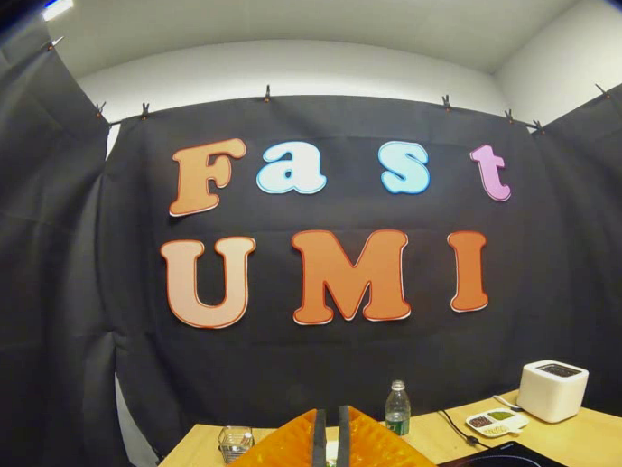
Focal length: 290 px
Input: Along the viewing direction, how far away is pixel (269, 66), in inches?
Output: 50.7 inches
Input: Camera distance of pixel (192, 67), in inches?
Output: 48.9 inches
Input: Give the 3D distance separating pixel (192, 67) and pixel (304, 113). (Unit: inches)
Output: 35.5 inches
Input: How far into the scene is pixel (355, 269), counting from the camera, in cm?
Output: 81.8 centimeters
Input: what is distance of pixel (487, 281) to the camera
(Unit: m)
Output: 0.811 meters
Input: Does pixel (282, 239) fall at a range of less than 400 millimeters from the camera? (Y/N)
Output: N
